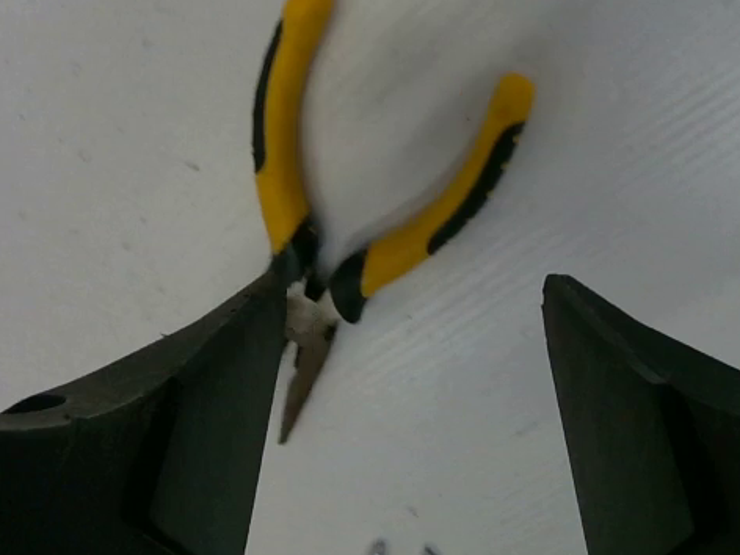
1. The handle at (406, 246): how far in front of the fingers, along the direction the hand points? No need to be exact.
4 cm ahead.
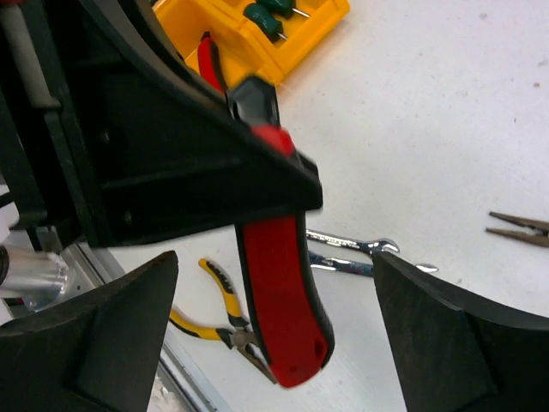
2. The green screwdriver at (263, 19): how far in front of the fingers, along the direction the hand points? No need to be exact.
40 cm ahead.
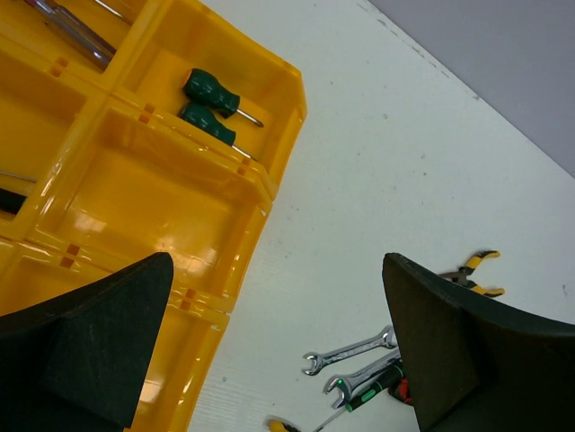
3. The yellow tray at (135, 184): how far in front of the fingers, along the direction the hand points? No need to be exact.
16 cm ahead.
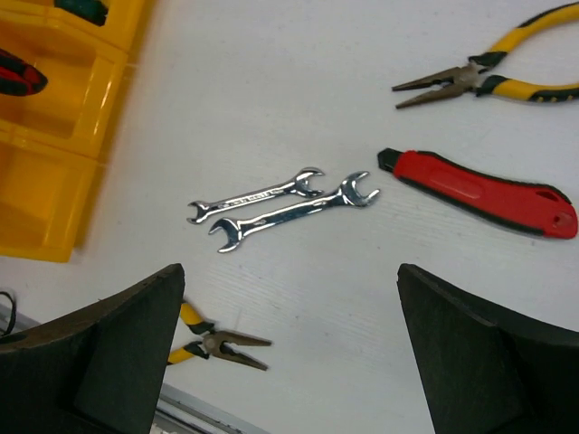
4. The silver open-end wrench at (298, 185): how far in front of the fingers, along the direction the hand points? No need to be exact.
17 cm ahead.
